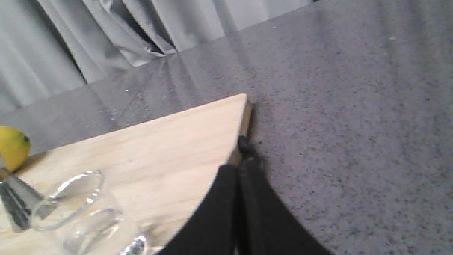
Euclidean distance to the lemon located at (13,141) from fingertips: 17 in
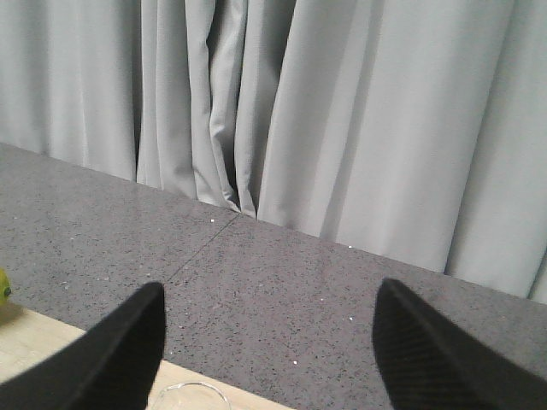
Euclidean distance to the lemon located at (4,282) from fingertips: 14 in
